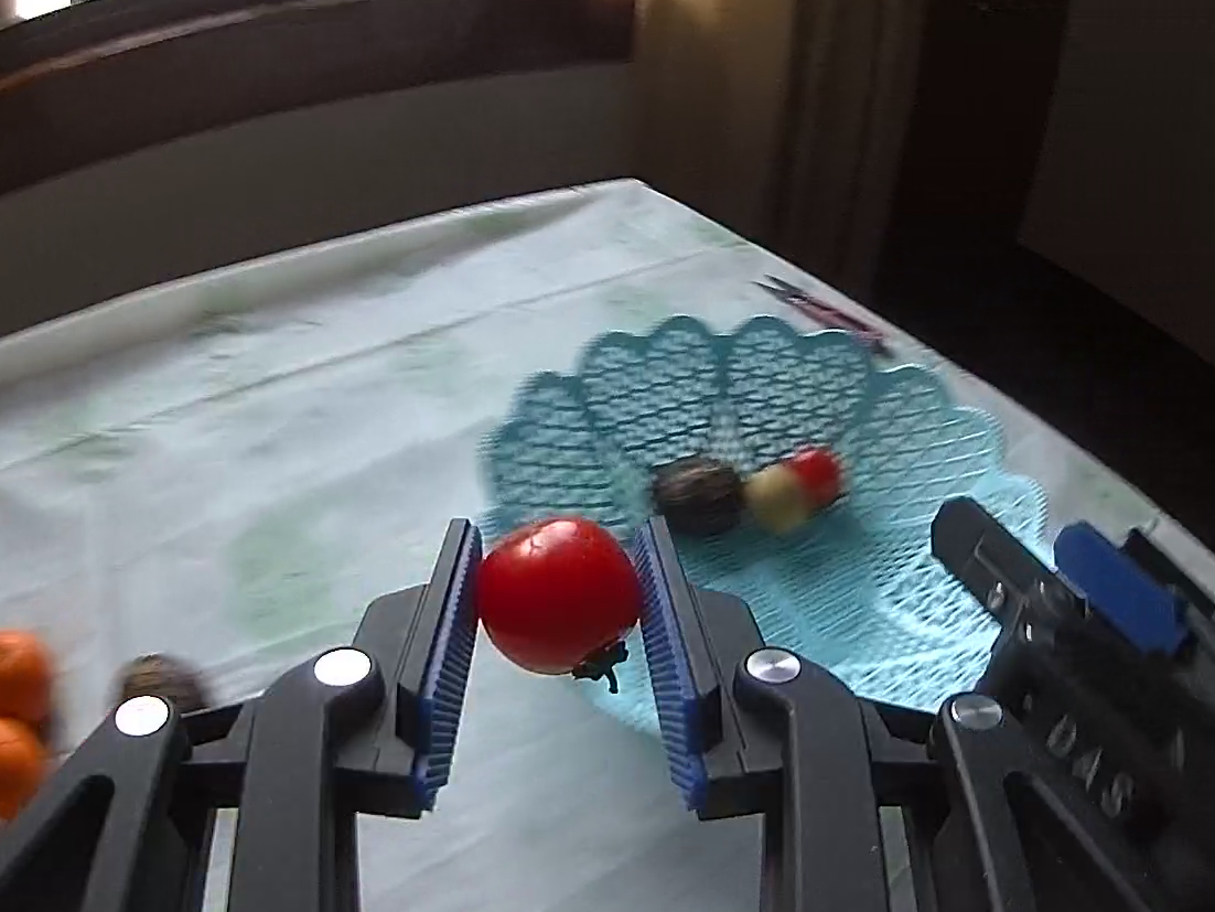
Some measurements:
If the camera focused exactly on the small red fruit located at (561,585), would the dark mottled round fruit located at (696,491) be blurred because it lies behind the focus or in front of the focus? Answer in JSON. Answer: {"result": "behind the focus"}
In a depth visualization where nearer surfaces are drawn brighter, which would appear darker, the small red fruit located at (561,585) or the dark mottled round fruit located at (696,491)? Answer in JSON. Answer: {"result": "the dark mottled round fruit"}
